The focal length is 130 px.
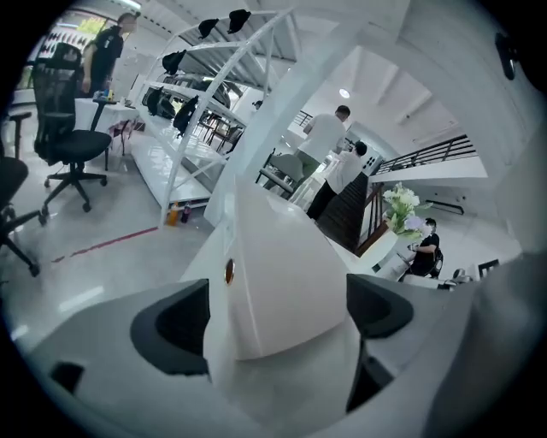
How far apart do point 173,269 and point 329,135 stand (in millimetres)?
2075

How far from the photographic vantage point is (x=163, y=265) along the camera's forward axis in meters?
0.666

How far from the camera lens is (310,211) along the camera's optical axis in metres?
2.147

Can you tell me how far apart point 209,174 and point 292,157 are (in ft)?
3.301

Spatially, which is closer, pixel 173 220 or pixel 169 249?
pixel 169 249

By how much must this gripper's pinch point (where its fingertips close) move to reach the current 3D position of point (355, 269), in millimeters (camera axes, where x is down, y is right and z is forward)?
(165, 312, 345)

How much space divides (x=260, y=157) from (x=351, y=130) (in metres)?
7.657

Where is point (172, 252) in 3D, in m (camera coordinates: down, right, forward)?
(0.267, -0.756, 0.775)

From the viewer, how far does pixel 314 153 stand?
152.6 centimetres

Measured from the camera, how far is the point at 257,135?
92.8 cm

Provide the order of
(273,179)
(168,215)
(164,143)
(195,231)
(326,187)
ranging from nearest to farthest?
(164,143) < (168,215) < (195,231) < (273,179) < (326,187)

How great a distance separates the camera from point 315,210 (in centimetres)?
210.2

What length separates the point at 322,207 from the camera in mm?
2083

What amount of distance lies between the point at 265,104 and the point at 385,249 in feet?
4.084

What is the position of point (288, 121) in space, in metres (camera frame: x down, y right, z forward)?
(-0.833, 0.108, 0.978)

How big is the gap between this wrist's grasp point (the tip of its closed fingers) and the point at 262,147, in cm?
108.7

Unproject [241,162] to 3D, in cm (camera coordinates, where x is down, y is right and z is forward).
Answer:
(-45.2, -28.8, 101.1)

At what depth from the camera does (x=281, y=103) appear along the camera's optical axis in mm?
820

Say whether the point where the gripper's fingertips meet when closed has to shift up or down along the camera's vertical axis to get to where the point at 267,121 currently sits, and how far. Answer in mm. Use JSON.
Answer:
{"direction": "up", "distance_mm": 796}

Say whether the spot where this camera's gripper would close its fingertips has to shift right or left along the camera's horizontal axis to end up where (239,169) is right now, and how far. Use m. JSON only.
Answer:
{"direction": "left", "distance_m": 0.313}

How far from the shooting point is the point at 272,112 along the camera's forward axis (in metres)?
0.856

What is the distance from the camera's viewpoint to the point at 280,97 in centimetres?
81.0

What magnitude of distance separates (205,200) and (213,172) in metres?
0.322

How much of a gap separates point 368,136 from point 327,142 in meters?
6.457

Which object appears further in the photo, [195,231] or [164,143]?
[195,231]

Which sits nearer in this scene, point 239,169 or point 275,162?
point 239,169

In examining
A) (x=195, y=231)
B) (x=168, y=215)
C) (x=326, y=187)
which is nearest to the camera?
(x=168, y=215)
